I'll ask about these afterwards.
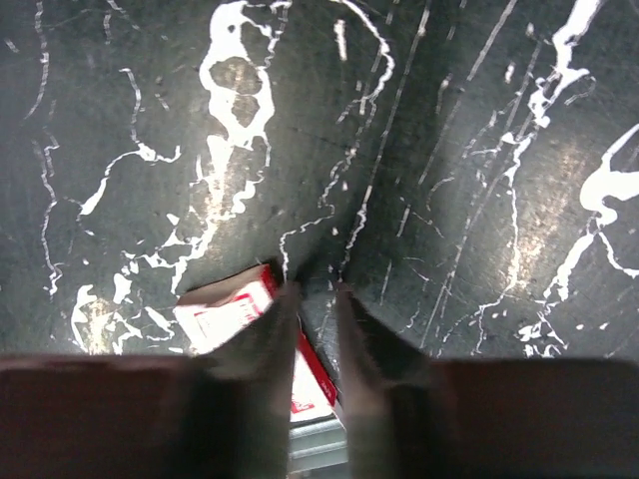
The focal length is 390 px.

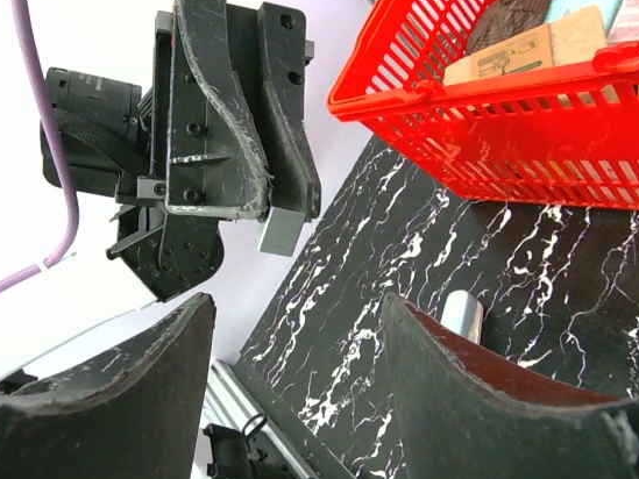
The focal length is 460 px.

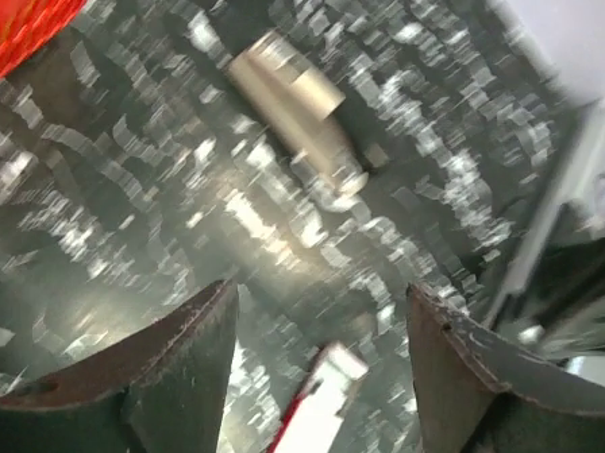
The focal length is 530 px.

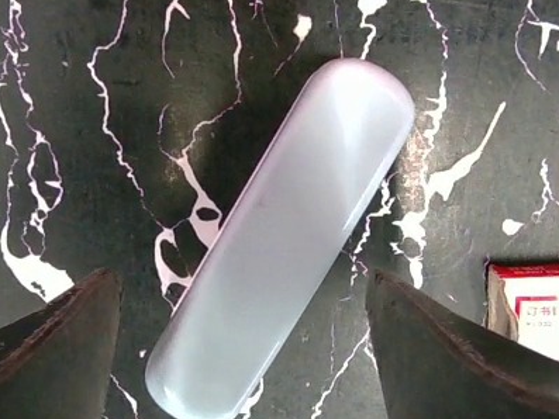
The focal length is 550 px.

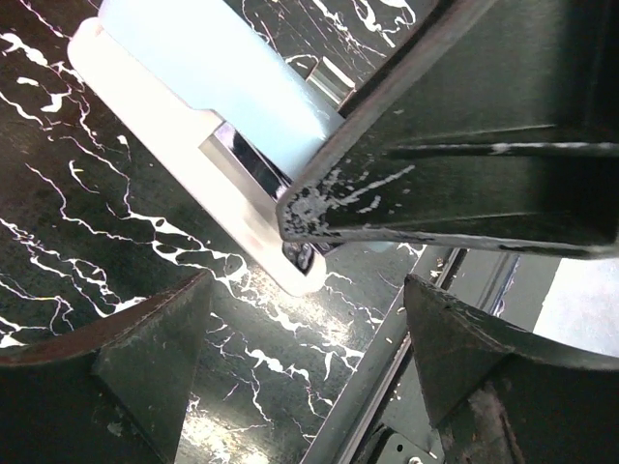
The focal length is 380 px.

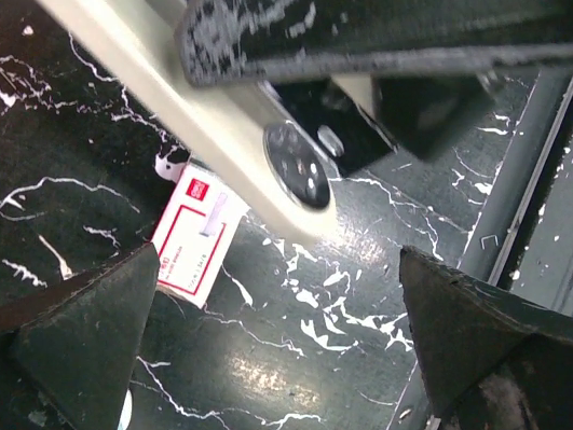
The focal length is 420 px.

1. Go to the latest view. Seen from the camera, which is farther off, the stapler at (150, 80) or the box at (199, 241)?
the box
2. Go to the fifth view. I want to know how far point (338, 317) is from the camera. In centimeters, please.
32.2 centimeters
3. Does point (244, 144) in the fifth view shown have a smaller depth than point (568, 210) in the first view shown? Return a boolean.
true
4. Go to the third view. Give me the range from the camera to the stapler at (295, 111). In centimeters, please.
43.3 centimeters
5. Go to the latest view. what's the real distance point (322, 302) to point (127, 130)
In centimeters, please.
14.9 centimeters
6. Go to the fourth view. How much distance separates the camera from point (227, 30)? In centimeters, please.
16.8 centimeters
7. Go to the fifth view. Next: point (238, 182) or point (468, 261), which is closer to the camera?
point (238, 182)
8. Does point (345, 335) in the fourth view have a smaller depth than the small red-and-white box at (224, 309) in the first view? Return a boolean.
false
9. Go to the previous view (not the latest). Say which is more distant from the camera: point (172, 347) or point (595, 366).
point (172, 347)
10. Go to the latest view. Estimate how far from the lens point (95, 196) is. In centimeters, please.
22.1 centimeters
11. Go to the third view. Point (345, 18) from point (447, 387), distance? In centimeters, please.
47.4 centimeters
